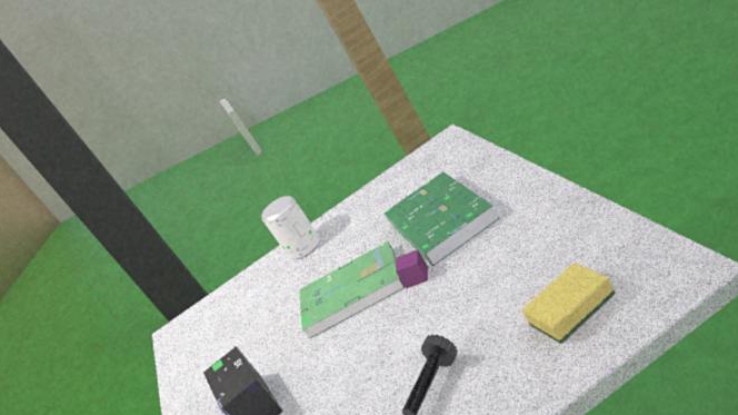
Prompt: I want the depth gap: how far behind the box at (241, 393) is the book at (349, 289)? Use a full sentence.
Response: Seen from the camera, the book at (349, 289) lies further off than the box at (241, 393) by about 16.9 centimetres.

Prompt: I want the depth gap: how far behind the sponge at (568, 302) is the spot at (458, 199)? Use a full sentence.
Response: Seen from the camera, the spot at (458, 199) lies further off than the sponge at (568, 302) by about 33.8 centimetres.

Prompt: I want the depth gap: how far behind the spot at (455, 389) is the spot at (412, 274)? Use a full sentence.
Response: Seen from the camera, the spot at (412, 274) lies further off than the spot at (455, 389) by about 21.6 centimetres.

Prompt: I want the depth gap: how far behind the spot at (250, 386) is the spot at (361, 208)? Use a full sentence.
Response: Seen from the camera, the spot at (361, 208) lies further off than the spot at (250, 386) by about 42.8 centimetres.

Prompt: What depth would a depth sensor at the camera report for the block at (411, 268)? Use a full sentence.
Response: Seen from the camera, the block at (411, 268) lies at a depth of 114.8 centimetres.

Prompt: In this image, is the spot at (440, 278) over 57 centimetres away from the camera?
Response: yes

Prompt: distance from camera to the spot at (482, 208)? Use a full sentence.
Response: In camera coordinates, the spot at (482, 208) has a depth of 119.1 centimetres.

